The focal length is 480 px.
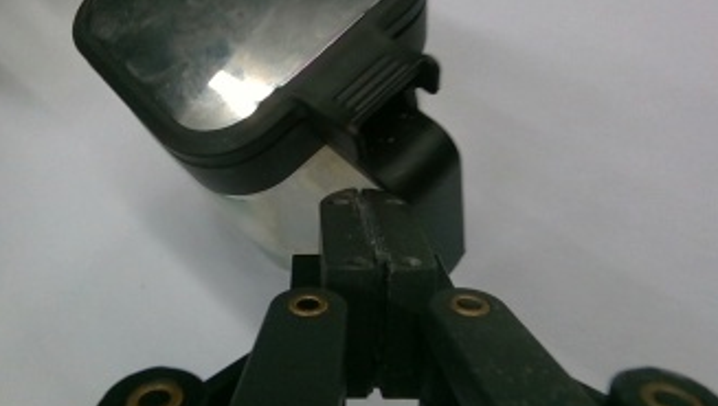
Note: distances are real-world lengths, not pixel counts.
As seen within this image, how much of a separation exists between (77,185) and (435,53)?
169mm

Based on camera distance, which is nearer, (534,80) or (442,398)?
(442,398)

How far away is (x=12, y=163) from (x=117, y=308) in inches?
4.08

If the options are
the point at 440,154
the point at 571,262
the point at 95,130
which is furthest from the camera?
the point at 95,130

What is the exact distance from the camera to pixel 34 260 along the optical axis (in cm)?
19.2

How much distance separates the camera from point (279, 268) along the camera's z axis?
174mm

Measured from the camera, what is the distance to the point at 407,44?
0.374ft

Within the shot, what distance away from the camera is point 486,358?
62mm

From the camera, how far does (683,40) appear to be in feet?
0.637

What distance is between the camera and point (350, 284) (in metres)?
0.077

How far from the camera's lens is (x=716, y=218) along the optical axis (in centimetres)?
16.2

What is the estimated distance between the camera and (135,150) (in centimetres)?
21.0

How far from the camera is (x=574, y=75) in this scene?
194 mm

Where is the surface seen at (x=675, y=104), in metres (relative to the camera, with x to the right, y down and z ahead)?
(0.115, -0.036, 0.183)

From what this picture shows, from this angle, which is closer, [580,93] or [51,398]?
[51,398]

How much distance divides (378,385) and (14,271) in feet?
0.611

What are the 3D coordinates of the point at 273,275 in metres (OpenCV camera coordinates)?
(-0.032, 0.027, 0.173)

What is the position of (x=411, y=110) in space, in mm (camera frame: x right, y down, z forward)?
(12, -21, 111)

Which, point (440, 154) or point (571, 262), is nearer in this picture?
point (440, 154)

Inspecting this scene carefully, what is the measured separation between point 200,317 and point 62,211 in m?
0.087

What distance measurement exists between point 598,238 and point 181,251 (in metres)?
0.151

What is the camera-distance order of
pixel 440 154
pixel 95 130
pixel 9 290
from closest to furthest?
pixel 440 154 < pixel 9 290 < pixel 95 130

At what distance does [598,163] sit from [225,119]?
0.446ft
